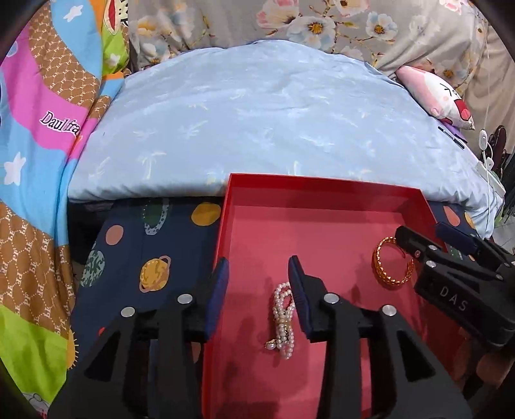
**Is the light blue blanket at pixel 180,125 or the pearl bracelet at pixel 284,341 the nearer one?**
the pearl bracelet

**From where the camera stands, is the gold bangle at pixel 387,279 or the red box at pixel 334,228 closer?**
the gold bangle

